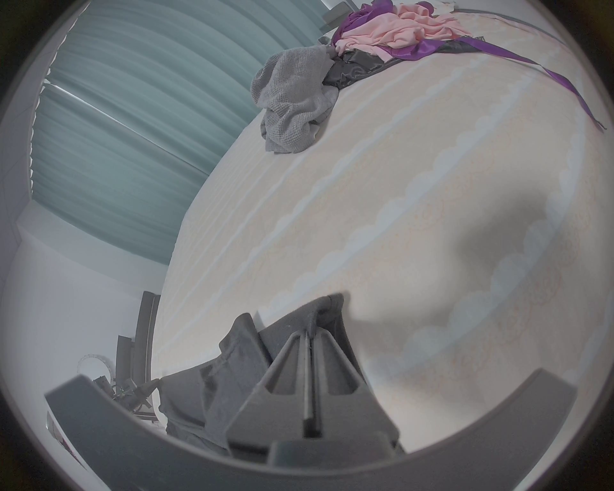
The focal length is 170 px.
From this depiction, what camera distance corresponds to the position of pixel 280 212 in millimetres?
192

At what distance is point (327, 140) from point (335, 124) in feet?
0.12

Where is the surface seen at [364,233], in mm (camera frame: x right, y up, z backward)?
(41, 9, -115)

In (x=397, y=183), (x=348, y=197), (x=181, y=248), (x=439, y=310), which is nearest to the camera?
(x=439, y=310)

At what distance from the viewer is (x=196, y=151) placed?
3.770 feet

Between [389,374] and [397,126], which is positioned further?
[397,126]

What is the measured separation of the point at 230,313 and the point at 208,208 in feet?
1.68

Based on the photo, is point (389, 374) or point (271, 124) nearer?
point (389, 374)

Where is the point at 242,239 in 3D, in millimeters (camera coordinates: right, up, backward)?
(-94, 10, -234)

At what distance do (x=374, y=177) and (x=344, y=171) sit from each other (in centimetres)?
3.5

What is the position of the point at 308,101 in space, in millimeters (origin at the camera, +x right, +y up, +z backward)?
(3, 212, -195)

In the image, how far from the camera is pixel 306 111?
0.19 meters

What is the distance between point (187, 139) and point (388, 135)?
1617 millimetres

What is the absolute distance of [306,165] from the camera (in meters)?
0.20

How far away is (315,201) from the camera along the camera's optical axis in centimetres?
16.0

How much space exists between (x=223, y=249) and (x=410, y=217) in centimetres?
28.1

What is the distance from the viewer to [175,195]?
4.501ft

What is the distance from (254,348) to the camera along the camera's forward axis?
0.410 ft

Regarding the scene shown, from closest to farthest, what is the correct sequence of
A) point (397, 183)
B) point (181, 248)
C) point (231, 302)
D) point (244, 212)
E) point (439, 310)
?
point (439, 310) → point (397, 183) → point (231, 302) → point (244, 212) → point (181, 248)

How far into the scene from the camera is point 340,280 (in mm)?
114

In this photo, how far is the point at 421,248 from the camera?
8.6 cm

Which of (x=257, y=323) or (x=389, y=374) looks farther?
(x=257, y=323)

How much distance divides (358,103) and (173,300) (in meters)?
0.76
